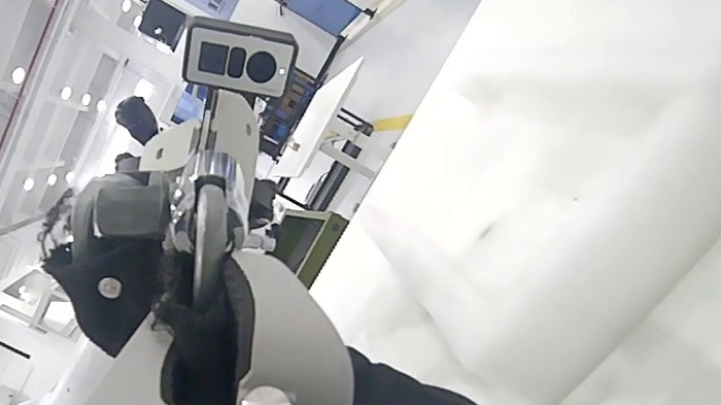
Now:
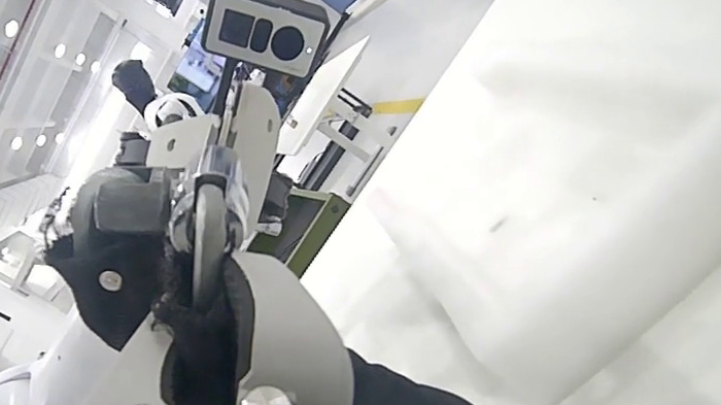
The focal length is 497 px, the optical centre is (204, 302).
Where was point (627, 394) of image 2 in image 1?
[623, 391]
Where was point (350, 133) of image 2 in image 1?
[353, 152]
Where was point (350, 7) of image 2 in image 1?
[345, 30]
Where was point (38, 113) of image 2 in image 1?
[48, 154]
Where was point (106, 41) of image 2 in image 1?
[110, 81]
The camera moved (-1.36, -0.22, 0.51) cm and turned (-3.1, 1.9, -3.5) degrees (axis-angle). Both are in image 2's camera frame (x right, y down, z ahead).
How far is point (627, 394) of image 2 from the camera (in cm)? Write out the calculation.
Match in image 1: (623, 391)
Lens distortion: too large to triangulate
Estimated depth ≈ 20.4 cm
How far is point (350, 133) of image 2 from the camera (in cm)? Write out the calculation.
Match in image 1: (353, 152)
Lens distortion: small
With the camera's turn undone = (353, 152) rotated by (3.1, -1.9, 3.5) degrees = (347, 133)
Parallax in x = 347 − 350 = -3 px, too small to triangulate
Estimated depth ≈ 324.6 cm
